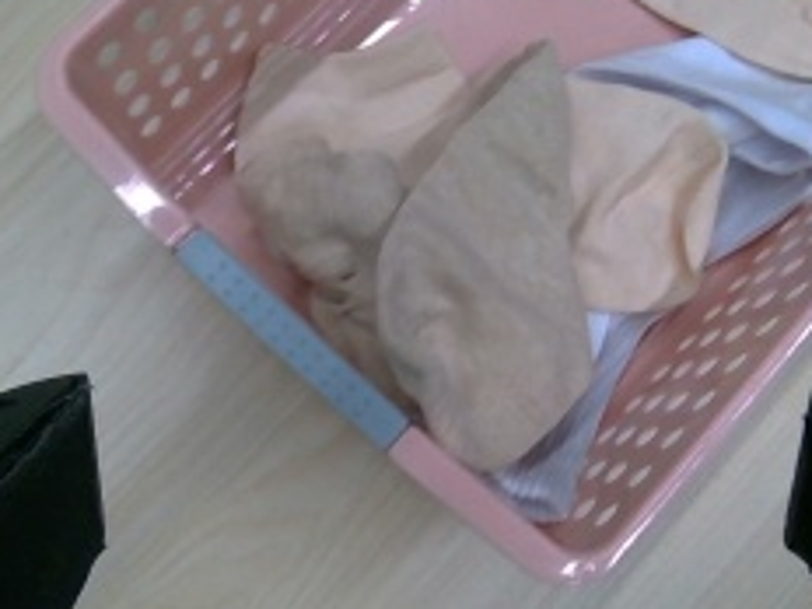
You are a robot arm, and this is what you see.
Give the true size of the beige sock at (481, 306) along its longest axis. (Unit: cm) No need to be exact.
12 cm
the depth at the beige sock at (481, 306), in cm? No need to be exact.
25 cm
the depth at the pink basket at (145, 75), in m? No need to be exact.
0.25 m
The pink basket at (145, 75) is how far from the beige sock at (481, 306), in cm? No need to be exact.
13 cm
